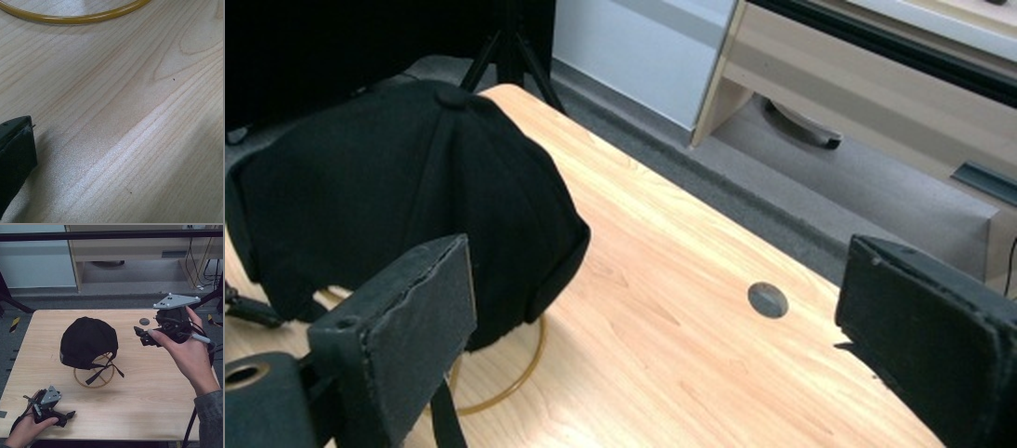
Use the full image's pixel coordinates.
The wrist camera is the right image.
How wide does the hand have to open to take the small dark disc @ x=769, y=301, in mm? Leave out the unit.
48

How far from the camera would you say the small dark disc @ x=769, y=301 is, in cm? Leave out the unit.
48

